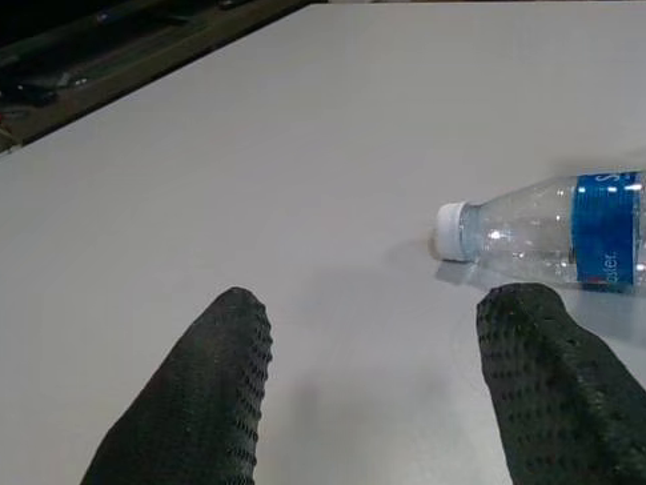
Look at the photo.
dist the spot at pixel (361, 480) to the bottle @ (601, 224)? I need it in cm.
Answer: 15.0 centimeters
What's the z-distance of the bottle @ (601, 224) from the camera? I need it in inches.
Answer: 9.4 inches
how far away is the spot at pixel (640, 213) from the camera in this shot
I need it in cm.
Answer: 23.0 centimeters
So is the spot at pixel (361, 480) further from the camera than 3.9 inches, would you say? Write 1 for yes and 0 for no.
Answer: 1
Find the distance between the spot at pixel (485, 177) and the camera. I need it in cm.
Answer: 36.9 centimeters
